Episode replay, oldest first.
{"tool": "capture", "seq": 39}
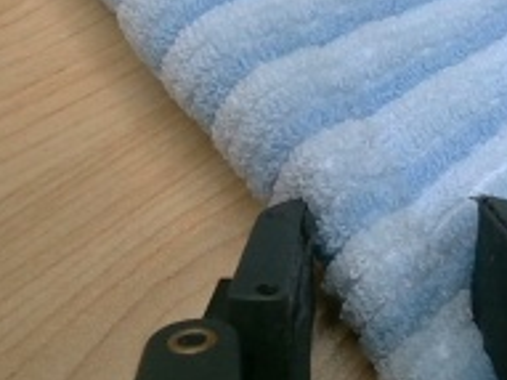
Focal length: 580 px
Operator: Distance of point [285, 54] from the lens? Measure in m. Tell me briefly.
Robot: 0.120 m, roughly.
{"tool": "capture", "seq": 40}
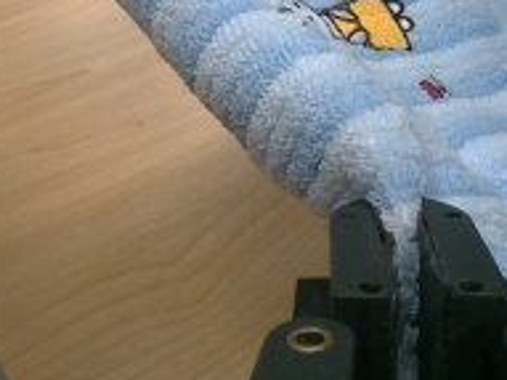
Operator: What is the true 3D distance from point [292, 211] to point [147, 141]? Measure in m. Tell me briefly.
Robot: Roughly 0.094 m in a straight line.
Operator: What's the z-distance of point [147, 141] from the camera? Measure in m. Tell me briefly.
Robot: 0.331 m, roughly.
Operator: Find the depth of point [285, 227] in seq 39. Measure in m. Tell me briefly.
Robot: Roughly 0.086 m from the viewpoint.
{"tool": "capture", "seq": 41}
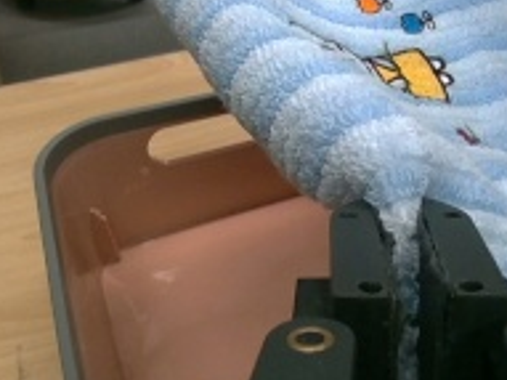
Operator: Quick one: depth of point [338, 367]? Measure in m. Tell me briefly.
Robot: 0.063 m from the camera.
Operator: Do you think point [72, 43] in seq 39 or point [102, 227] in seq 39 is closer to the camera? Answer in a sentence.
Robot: Point [102, 227] in seq 39 is nearer the lens.
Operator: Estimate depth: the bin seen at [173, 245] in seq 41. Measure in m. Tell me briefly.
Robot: Roughly 0.359 m.
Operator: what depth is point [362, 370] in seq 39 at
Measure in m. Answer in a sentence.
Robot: It's about 0.102 m away.
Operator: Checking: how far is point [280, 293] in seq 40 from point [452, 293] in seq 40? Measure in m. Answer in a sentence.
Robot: That's roughly 0.190 m.
